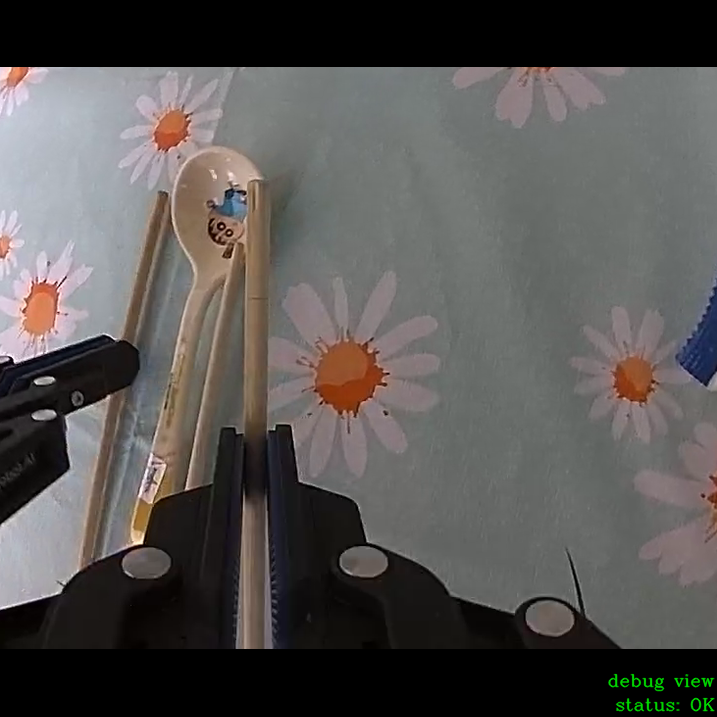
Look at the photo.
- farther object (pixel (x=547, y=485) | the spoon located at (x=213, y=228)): the spoon located at (x=213, y=228)
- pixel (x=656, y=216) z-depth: 0.167 meters
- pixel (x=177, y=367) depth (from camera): 0.209 meters
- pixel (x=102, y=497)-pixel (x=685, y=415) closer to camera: pixel (x=685, y=415)
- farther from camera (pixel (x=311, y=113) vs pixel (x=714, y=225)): pixel (x=311, y=113)
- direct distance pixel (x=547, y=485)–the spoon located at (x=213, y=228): 0.149 meters
